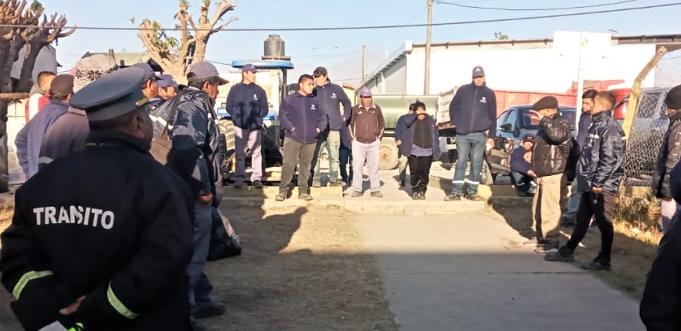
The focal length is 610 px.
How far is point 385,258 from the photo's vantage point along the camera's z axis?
6.78 metres

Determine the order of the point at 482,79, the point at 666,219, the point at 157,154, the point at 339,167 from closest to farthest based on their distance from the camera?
the point at 157,154 < the point at 666,219 < the point at 482,79 < the point at 339,167

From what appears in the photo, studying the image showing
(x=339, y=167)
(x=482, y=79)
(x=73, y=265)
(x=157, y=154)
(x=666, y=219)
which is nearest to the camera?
(x=73, y=265)

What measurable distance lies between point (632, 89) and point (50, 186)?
9.18 metres

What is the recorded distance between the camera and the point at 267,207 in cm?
953

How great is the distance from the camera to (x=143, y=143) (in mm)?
2238

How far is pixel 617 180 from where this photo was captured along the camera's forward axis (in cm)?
616

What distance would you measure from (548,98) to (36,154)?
5302 mm

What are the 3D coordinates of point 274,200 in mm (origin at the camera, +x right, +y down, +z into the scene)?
(-1043, 561, 9619)

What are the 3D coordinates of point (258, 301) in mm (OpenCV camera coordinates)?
(-719, 1190, 5333)

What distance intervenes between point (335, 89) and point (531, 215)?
373 centimetres

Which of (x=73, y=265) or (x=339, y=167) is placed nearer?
(x=73, y=265)

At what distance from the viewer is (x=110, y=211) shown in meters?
2.02

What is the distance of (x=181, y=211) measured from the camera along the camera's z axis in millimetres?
2120

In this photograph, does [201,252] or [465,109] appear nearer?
[201,252]

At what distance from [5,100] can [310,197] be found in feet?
19.7

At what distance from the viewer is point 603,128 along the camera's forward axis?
619 centimetres

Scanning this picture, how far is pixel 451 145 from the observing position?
18137 mm

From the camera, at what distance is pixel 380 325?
15.4 feet

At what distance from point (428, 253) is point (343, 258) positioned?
1.03 meters

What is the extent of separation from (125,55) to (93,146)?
17300mm

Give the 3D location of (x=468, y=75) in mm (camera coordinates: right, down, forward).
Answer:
(7227, -5109, 34153)

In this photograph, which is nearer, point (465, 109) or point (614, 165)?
point (614, 165)
